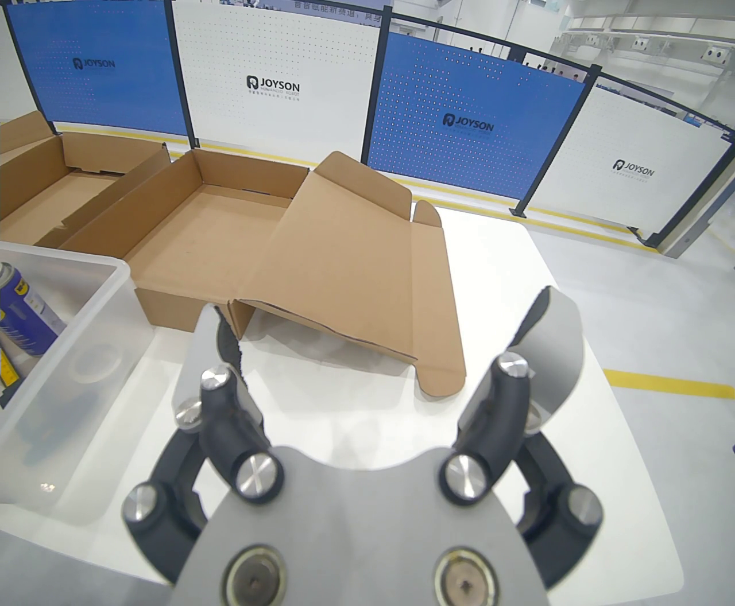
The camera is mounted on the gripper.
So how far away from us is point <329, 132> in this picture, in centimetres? 223.8 centimetres.
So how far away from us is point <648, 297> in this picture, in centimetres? 188.5 centimetres.
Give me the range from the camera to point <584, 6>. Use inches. 87.3 inches.
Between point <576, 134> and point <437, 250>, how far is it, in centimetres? 244.2 centimetres.
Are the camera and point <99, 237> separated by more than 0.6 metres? No.
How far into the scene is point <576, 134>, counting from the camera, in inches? 79.9 inches.
